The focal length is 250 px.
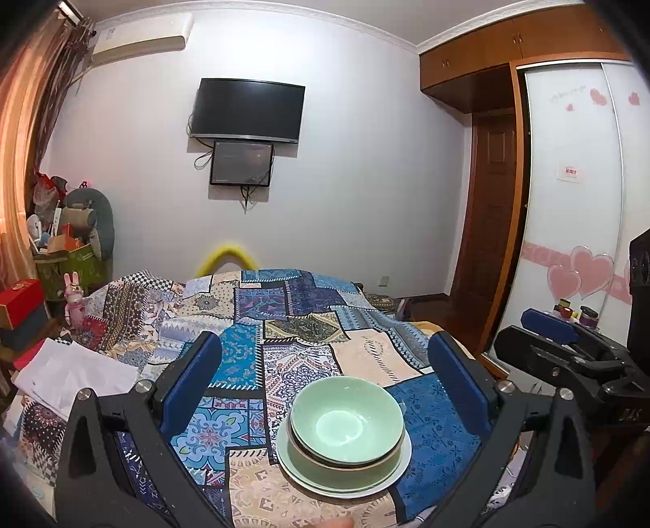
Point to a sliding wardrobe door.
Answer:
(569, 203)

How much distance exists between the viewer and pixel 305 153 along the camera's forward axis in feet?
5.312

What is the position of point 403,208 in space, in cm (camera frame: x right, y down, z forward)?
(65.6, -45.7, 201.0)

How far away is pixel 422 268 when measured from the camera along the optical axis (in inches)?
89.95

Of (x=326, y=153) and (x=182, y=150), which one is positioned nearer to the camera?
(x=182, y=150)

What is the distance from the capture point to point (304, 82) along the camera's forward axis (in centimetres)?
145.1

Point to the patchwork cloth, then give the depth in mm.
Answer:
(284, 325), 685 mm

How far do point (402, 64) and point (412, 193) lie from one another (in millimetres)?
1228

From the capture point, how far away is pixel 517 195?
107.3cm

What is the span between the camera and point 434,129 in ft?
6.248

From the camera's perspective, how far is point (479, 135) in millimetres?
1888

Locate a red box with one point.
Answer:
[20, 301]

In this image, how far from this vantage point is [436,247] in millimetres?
2275

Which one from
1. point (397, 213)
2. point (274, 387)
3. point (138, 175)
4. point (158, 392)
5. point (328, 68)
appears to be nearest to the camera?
point (158, 392)

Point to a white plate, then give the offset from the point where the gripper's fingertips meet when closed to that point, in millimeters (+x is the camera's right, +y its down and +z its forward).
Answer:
(400, 467), offset (101, 242, 109)

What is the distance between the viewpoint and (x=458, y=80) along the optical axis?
1354 mm

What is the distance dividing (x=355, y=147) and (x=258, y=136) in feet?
2.391

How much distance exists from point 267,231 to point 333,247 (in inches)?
20.07

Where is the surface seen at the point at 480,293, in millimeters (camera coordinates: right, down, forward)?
(1437, 282, 1983)

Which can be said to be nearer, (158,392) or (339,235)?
(158,392)

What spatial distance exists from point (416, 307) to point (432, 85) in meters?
2.064

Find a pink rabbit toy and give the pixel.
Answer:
[73, 297]
